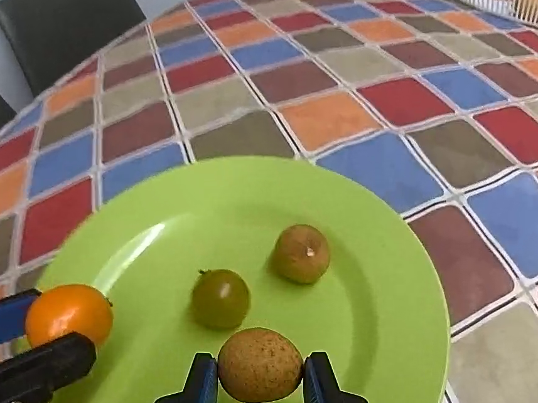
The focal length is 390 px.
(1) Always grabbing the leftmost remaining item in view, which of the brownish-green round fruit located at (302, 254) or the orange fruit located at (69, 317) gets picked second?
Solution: the brownish-green round fruit
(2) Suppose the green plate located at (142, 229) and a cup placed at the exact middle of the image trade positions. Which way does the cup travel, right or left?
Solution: left
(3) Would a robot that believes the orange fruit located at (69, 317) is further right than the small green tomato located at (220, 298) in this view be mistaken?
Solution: yes
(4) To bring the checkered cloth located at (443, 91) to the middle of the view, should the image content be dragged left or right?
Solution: left
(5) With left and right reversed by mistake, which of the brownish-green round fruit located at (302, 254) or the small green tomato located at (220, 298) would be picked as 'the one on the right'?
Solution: the small green tomato
